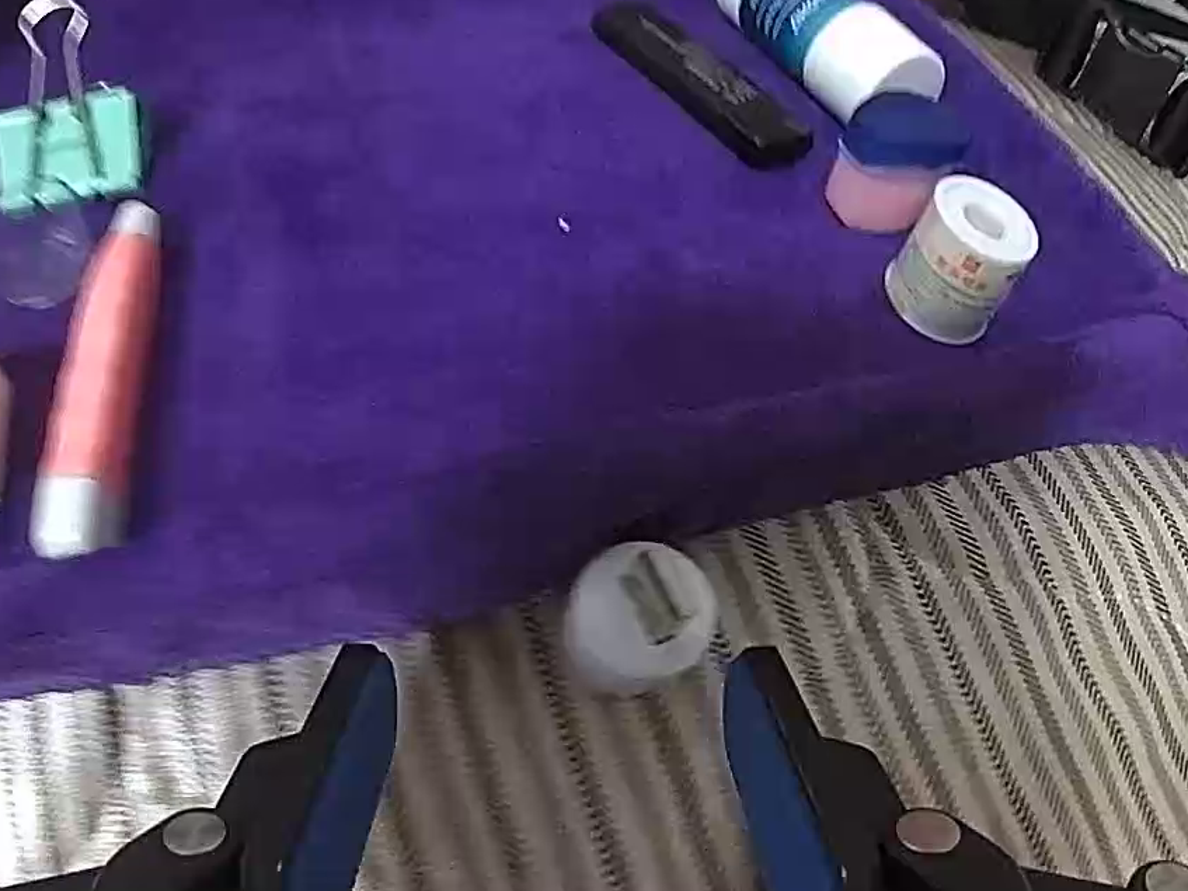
**Horizontal position check: is the mint binder clip @ x=65, y=152 right or left of the tape roll @ x=960, y=261 in the image?**
left

**Does the round white cap @ x=640, y=612 measure less than 10 mm in width? Yes or no?**
no

**Horizontal direction for moving the round white cap @ x=640, y=612 to the mint binder clip @ x=65, y=152? (left/right)**
left

**Determine if the round white cap @ x=640, y=612 sits right or left of the blue-and-white bottle @ x=826, y=30 in the picture.**
left

**Suppose the round white cap @ x=640, y=612 doesn't move. Would the flat black bar @ x=700, y=86 have to travel farther from the camera or closer to the camera to reach it?**
closer

